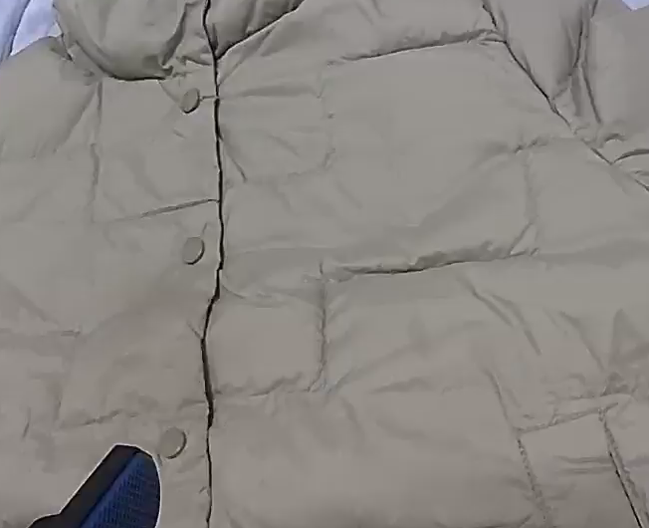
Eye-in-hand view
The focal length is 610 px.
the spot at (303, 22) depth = 34 centimetres
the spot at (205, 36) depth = 36 centimetres
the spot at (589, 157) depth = 27 centimetres
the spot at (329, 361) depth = 27 centimetres
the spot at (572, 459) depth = 22 centimetres
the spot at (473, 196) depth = 28 centimetres
